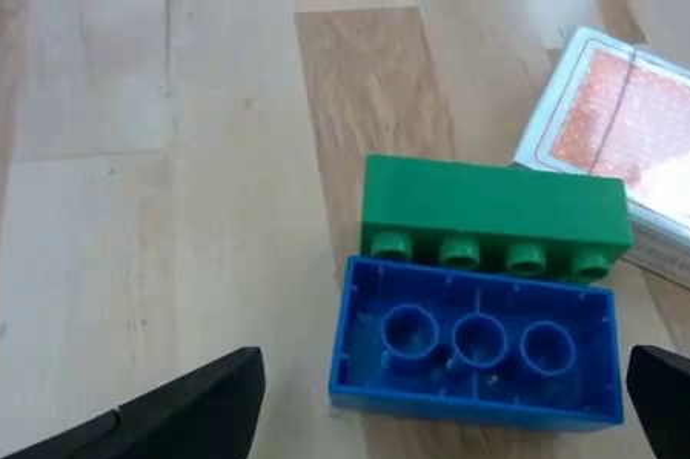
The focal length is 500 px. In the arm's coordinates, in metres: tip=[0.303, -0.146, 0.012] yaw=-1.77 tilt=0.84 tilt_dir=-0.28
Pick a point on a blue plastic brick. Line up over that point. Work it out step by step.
Blue plastic brick: at (478, 341)
Spot straight below the gripper: (455, 367)
Gap right in the image ~ 0.006 m
Gap up in the image ~ 0.006 m
Image right, in the arm's axes = (cos(yaw), sin(yaw)) = (cos(-1.77), sin(-1.77)) = (-0.198, -0.980)
Image up, in the arm's axes = (-sin(yaw), cos(yaw)) = (0.980, -0.198)
Move = gap right * image right + gap up * image up = 0.006 * (-0.198, -0.980) + 0.006 * (0.980, -0.198) = (0.005, -0.007) m
Target = tip + move = (0.303, -0.146) + (0.005, -0.007) = (0.308, -0.153) m
Length of the move = sqrt(0.005**2 + (-0.007)**2) = 0.009 m
Lined up to begin with (within 0.02 m)? 0.009 < 0.02, so yes
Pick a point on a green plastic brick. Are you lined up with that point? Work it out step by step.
Green plastic brick: at (495, 211)
Spot straight below the gripper: (455, 367)
Gap right in the image ~ 0.010 m
Gap up in the image ~ 0.034 m
Image right, in the arm's axes = (cos(yaw), sin(yaw)) = (cos(-1.77), sin(-1.77)) = (-0.198, -0.980)
Image up, in the arm's axes = (-sin(yaw), cos(yaw)) = (0.980, -0.198)
Move = gap right * image right + gap up * image up = 0.010 * (-0.198, -0.980) + 0.034 * (0.980, -0.198) = (0.031, -0.017) m
Target = tip + move = (0.303, -0.146) + (0.031, -0.017) = (0.334, -0.163) m
Length of the move = sqrt(0.031**2 + (-0.017)**2) = 0.035 m
Lined up (within 0.02 m)? 0.035 >= 0.02, so no
